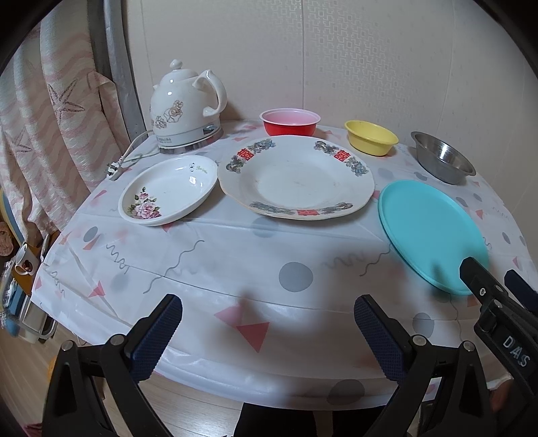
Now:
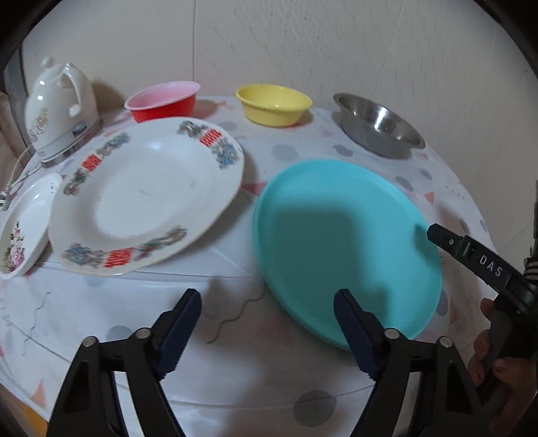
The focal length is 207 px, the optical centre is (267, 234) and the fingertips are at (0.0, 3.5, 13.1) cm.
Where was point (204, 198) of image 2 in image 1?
[350, 192]
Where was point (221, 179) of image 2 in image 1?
[358, 183]
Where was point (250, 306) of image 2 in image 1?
[382, 256]
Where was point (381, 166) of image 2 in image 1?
[446, 189]
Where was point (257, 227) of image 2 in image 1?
[383, 213]
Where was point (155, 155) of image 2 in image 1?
[297, 161]
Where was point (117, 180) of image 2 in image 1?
[269, 171]
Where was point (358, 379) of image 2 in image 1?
[445, 311]
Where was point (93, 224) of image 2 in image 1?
[260, 195]
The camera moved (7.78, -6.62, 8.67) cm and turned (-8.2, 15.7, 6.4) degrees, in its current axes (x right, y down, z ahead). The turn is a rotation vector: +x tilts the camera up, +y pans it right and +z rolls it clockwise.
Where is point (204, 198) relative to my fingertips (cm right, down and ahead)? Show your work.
Match in image 1: (350, 192)
Lens distortion: too large to triangulate
Depth ~ 15.9 cm
Right of the camera ~ -5.1 cm
Down from the camera ~ -2.9 cm
Offset = (right, down, depth) - fingertips = (-5.1, -2.9, 15.9) - (0.0, 3.5, 13.1) = (-5.1, -6.4, 2.8) cm
Between the fingers? no
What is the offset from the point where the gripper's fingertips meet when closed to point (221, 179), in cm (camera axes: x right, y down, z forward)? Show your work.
Match in image 1: (358, 183)
Lens distortion: too large to triangulate
Depth ~ 15.9 cm
Right of the camera ~ -3.7 cm
Down from the camera ~ -4.4 cm
Offset = (right, down, depth) - fingertips = (-3.7, -4.4, 15.9) - (0.0, 3.5, 13.1) = (-3.7, -7.9, 2.8) cm
Between the fingers? no
